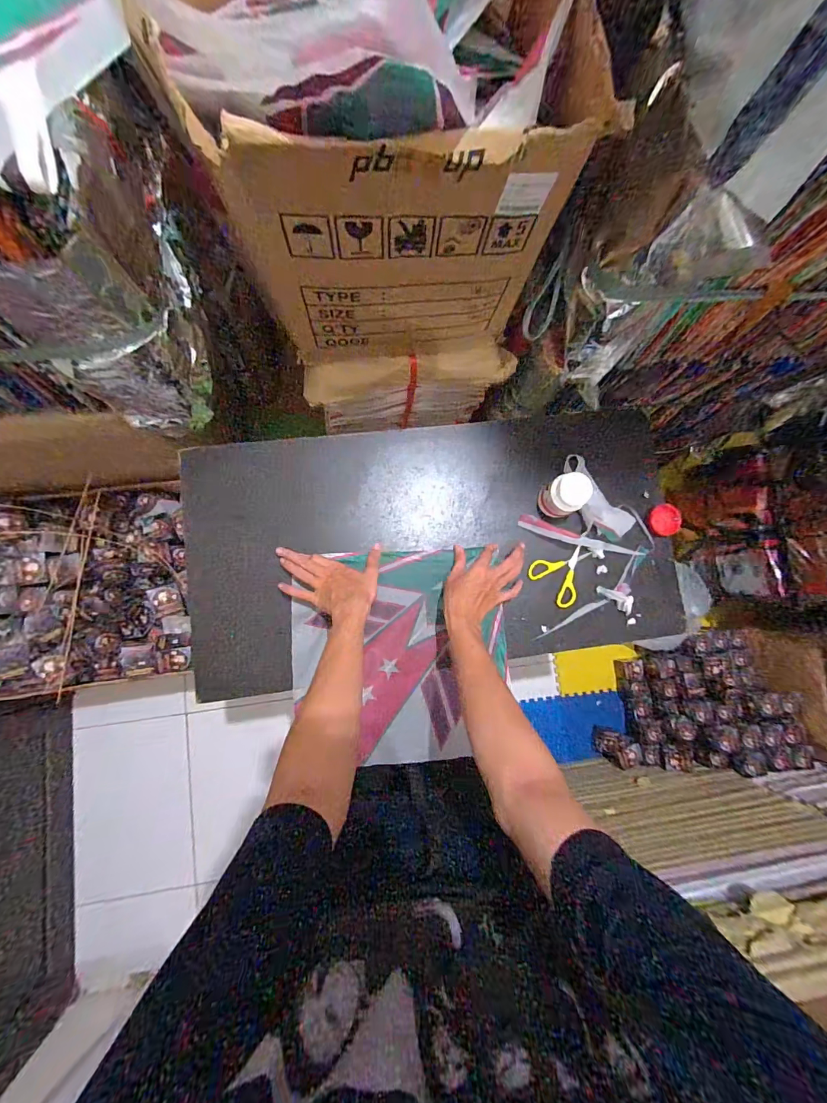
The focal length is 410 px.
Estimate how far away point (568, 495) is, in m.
0.616
